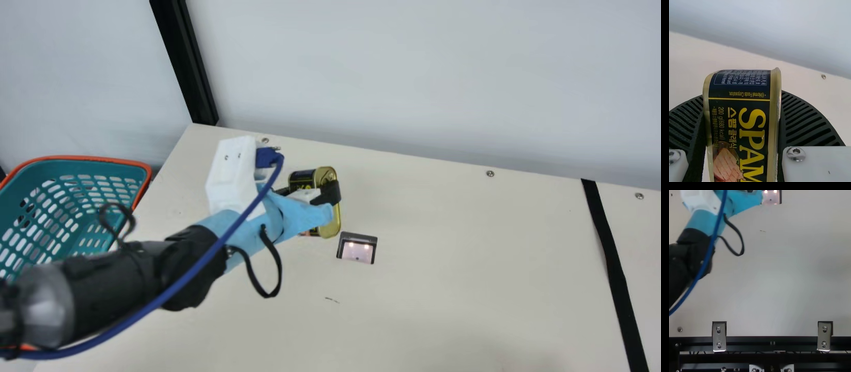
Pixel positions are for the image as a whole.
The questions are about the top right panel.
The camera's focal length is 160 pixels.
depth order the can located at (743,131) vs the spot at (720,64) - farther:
the spot at (720,64)
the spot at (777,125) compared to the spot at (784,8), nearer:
the spot at (777,125)
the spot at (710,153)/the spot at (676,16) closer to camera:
the spot at (710,153)
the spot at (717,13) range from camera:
32.9 cm
